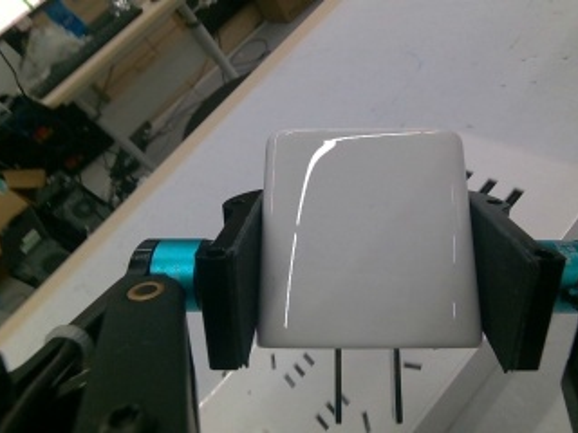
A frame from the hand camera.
Suppose a lens blur is added that grows stronger with distance from the camera. Which of the glossy white plug adapter at (367, 271) or the white power strip at (271, 397) would be more blurred?
[A] the white power strip
[B] the glossy white plug adapter
[A]
To avoid crossing, the arm entering from the image's left edge should take which object, the white power strip at (271, 397) or the glossy white plug adapter at (367, 271)?
[A] the glossy white plug adapter
[B] the white power strip
[B]
